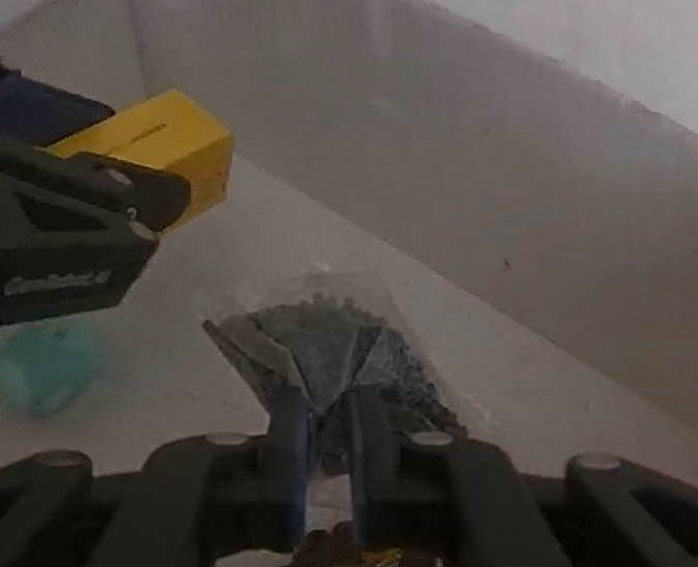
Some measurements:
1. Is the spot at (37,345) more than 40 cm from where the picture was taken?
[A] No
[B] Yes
A
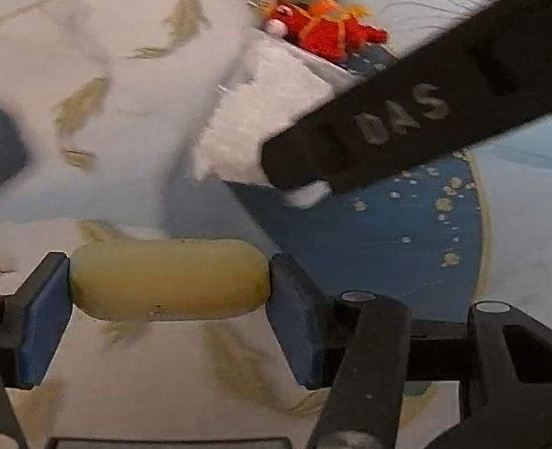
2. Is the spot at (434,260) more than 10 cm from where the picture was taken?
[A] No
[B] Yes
B
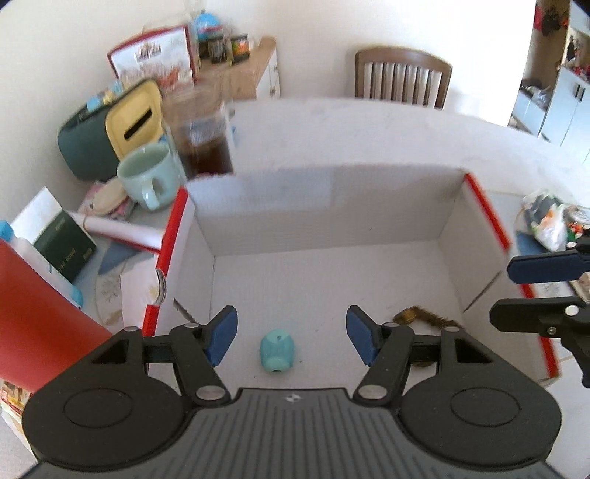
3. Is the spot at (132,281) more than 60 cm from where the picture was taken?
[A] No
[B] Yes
A
